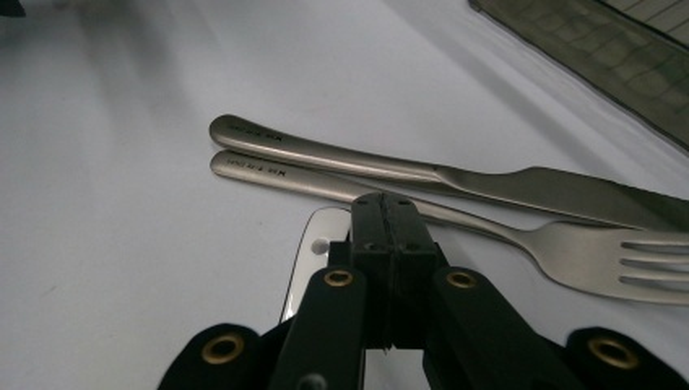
From the viewpoint of this photo, the fork at x=585, y=251 is 0.113m away.
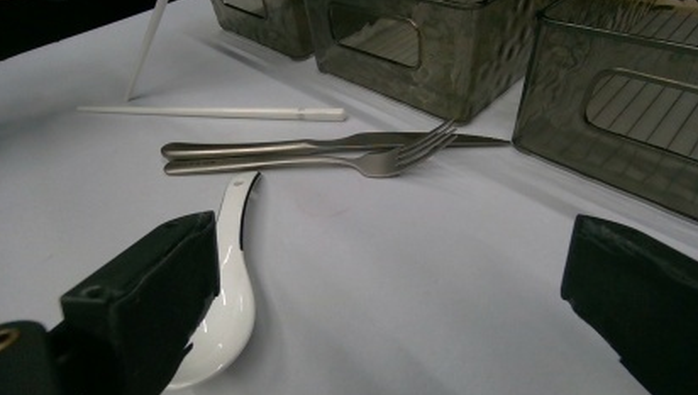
From the viewpoint of this photo, the fork at x=332, y=163 is 0.233m away.
